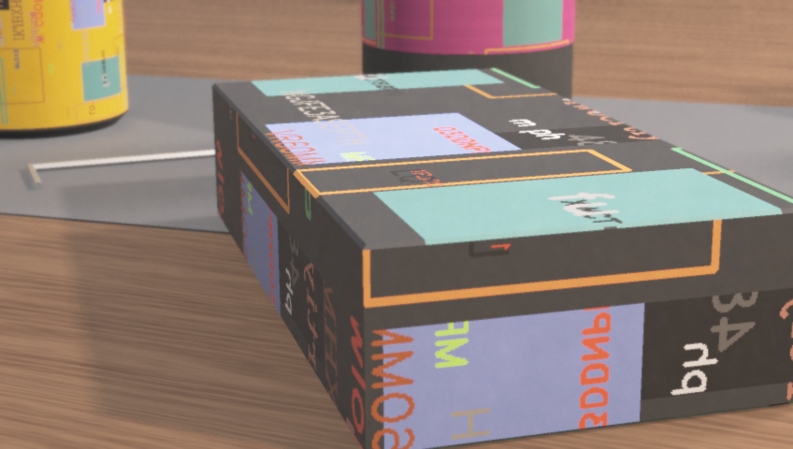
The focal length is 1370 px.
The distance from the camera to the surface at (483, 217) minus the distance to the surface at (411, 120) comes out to -9.1 cm.
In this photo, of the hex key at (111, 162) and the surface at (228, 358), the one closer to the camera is the surface at (228, 358).
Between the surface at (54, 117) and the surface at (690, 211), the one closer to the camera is the surface at (690, 211).
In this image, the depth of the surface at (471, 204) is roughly 26.5 cm.
